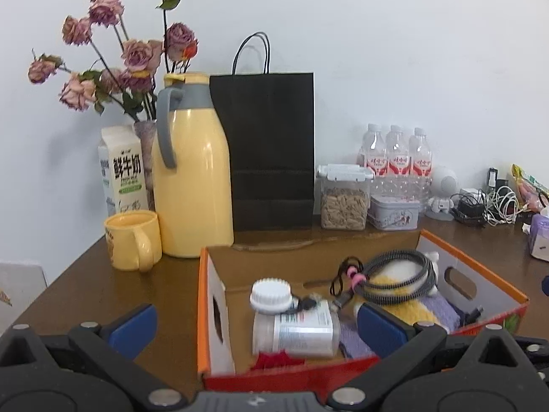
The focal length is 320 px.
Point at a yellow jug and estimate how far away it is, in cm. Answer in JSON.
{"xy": [192, 173], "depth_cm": 49.3}
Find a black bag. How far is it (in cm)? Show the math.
Location: (269, 148)
Opposite edges: (261, 74), (267, 229)
Size in pixels = sqrt((267 - 261)^2 + (229 - 74)^2) = 155 px
Actual size ≈ 32.3 cm
Depth = focal length * actual size / size in pixels = 320 * 32.3 / 155 = 66.7 cm
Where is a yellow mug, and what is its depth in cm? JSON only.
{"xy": [132, 238], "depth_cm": 46.3}
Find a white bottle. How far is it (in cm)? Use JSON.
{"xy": [294, 327], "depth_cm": 28.0}
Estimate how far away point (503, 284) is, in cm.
27.0
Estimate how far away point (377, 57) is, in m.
0.647
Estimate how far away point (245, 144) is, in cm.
62.4
